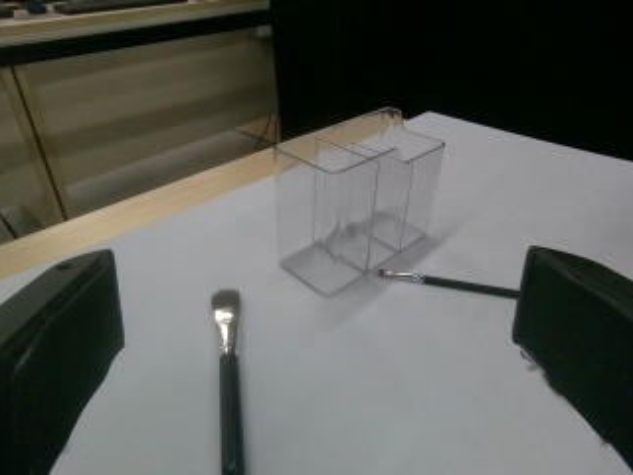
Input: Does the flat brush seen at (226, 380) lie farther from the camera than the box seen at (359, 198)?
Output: No.
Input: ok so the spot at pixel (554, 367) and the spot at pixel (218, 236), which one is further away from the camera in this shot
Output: spot at pixel (218, 236)
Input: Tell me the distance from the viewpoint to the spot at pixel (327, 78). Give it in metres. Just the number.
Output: 1.281
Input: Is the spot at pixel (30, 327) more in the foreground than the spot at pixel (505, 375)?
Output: Yes.
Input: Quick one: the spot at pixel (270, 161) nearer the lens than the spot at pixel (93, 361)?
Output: No.
